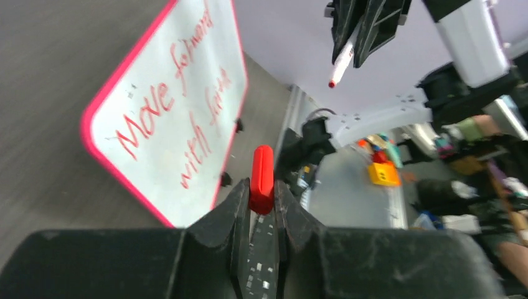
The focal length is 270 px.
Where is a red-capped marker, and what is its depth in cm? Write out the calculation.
Location: (263, 180)
Edge pixels: (251, 179), (273, 180)
Size in pixels = sqrt((273 - 251)**2 + (180 - 179)**2) = 22 px
Physical size ~ 1.1 cm
Depth = focal length * physical size / size in pixels = 270 * 1.1 / 22 = 13.5 cm
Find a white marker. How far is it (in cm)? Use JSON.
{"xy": [344, 59], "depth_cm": 19.5}
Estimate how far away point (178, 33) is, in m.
0.328
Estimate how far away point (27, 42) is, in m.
0.423
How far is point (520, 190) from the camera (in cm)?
251.4
